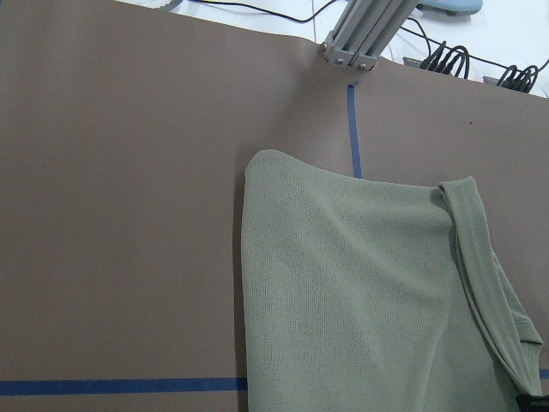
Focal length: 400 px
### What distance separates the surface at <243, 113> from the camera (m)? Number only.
0.446

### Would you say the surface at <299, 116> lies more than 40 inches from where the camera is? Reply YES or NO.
NO.

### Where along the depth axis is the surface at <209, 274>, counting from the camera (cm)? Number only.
36.7

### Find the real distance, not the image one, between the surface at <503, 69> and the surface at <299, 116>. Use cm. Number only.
56.5

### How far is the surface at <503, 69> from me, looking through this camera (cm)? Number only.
79.6

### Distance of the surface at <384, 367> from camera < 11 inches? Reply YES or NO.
NO.

